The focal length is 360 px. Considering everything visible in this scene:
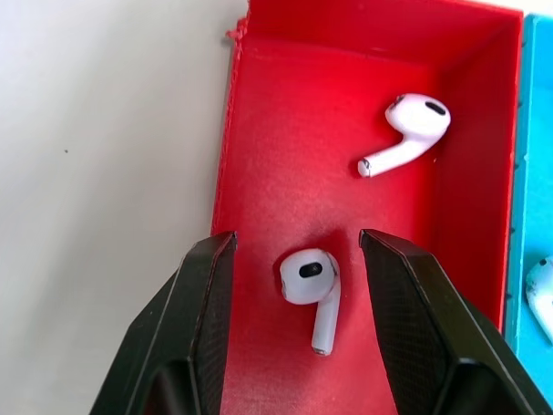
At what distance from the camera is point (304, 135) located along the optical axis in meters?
0.131

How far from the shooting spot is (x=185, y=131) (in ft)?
0.419

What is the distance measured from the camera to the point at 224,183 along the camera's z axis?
127 mm

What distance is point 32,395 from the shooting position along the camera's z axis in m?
0.116

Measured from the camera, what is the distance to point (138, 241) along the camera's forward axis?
0.407 ft

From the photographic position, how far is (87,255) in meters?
0.122

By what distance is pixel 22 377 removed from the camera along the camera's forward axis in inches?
4.56

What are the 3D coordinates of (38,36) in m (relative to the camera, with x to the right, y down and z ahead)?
(-0.082, -0.059, 0.123)

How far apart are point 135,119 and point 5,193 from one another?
0.162 ft

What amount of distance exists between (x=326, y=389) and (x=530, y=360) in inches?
3.21

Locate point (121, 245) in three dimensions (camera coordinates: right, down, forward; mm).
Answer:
(-53, 13, 124)

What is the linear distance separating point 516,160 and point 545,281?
2.12 inches

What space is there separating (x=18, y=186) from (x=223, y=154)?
70 mm

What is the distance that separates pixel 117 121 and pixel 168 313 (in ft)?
0.285

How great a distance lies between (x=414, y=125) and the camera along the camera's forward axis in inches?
4.98

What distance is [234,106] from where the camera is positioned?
0.127 meters

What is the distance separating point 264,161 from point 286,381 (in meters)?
0.076

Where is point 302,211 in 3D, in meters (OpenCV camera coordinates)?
(0.009, 0.001, 0.129)
